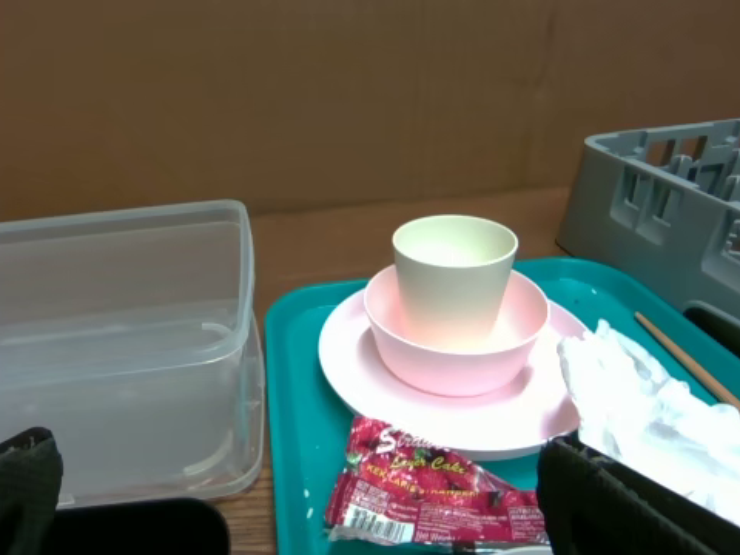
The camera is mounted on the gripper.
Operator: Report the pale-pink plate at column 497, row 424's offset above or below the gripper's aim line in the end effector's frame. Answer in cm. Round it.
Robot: down 14 cm
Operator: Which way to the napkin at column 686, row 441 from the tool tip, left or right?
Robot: right
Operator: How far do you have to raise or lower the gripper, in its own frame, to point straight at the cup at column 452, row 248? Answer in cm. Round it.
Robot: down 6 cm
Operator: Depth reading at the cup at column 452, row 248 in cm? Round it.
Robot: 34 cm
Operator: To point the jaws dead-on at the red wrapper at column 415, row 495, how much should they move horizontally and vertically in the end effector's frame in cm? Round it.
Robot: right 6 cm and down 14 cm
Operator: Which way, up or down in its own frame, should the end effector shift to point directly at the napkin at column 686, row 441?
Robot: down
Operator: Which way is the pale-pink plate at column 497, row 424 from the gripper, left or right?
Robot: right
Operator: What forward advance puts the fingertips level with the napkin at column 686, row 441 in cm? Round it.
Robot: 10 cm
